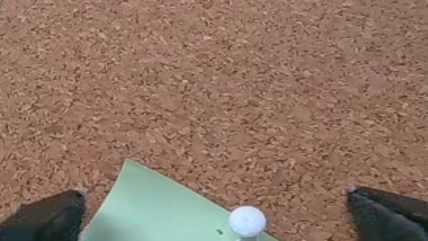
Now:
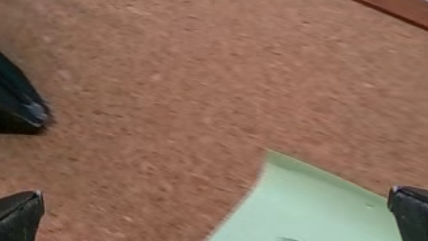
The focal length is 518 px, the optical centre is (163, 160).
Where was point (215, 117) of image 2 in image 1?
[6, 119]
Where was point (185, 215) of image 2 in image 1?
out of view
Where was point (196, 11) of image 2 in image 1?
out of view
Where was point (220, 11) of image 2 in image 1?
out of view
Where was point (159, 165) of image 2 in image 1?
out of view
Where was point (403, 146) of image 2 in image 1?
[257, 110]
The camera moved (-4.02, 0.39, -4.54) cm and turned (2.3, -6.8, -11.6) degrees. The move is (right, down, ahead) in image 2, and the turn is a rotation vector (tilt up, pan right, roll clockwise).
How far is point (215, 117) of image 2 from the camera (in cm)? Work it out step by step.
Match in image 1: (6, 119)
Lens distortion: small
Without the rotation = (6, 119) rotated by (-2.3, 6.8, 11.6) degrees = (80, 117)
Parallax in x = 80 - 215 = -135 px
Pixels from centre = 80 - 163 = -83 px
Depth = (focal length * move right - pixels from centre * move ahead) / parallax = (518 * (-4.02) - (-83) * (-4.54)) / (-135) = (-2082.36 - 376.82) / (-135) = -2459.18 / (-135) = 18.2 cm
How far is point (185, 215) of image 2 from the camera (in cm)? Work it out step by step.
Match in image 1: out of view, so can't triangulate
Depth: about 15.6 cm
